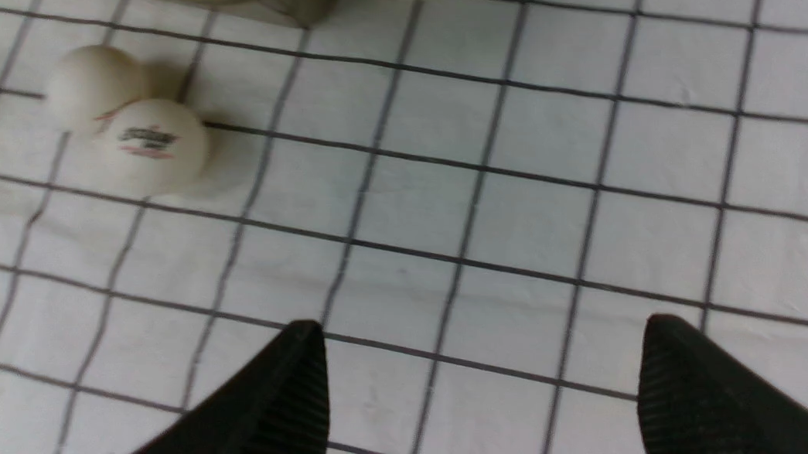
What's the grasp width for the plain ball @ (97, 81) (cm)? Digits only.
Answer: 4.3
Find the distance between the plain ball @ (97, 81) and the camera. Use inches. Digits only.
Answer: 12.4
